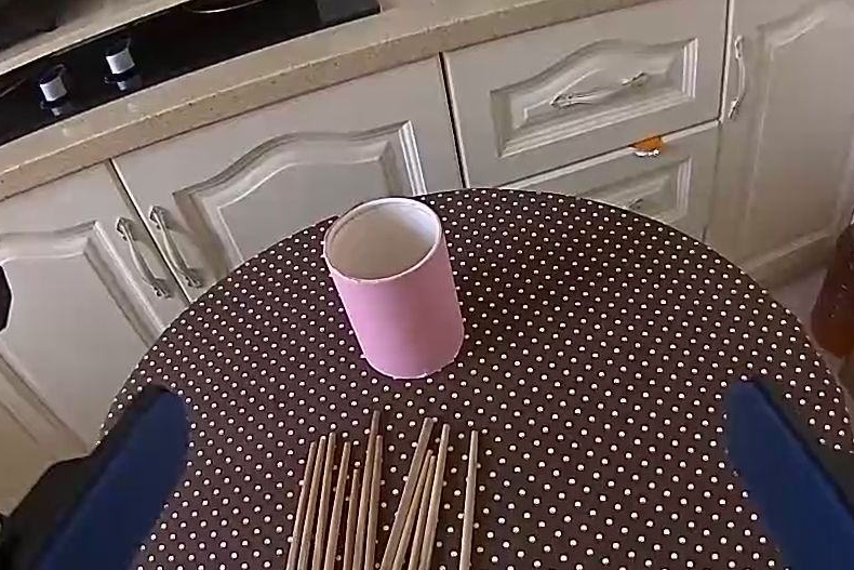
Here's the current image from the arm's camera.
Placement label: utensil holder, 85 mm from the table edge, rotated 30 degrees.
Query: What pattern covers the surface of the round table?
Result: Small white polka dots.
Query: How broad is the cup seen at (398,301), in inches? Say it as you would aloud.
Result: three inches
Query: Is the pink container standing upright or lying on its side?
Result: It is standing upright.
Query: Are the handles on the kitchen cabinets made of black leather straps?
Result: No, they are shiny and silver-coloured.
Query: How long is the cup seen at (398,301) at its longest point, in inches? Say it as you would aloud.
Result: five inches
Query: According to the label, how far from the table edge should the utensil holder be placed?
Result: The utensil holder should be placed 85 mm from the table edge.
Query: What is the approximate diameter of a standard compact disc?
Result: A standard compact disc is approximately 12 centimetres in diameter.
